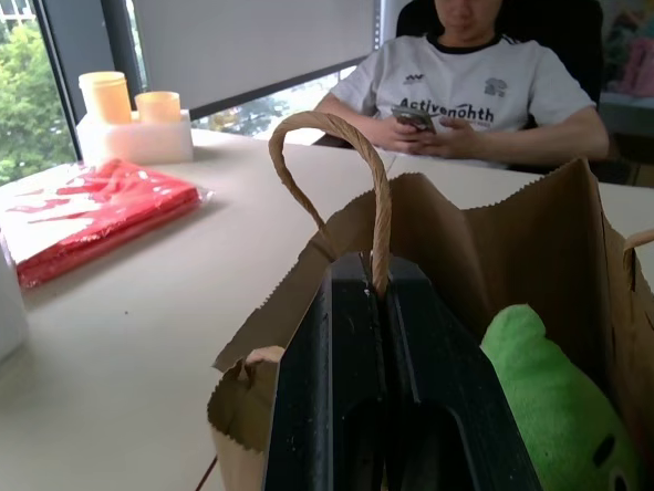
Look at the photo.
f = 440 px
### Work out how far the seated person located at column 481, row 79 is from the camera's viewpoint. No need to be exact. Spell it out.
Ninety-four centimetres

### Out of the green toy located at column 561, row 409 and the spot at pixel column 65, row 69, which is closer in?
The green toy located at column 561, row 409

### Can you measure the seated person located at column 481, row 79 to the green toy located at column 561, row 409? No need to be exact. Spell it out.
Ninety-three centimetres

### How far away from the viewer does the spot at pixel column 489, row 34 sit? No need to be exact. Spell it out.
Ninety-five centimetres

### So how far away from us is the spot at pixel column 408, row 125 in this picture? No need to be exact. Spell it out.
Eighty-eight centimetres

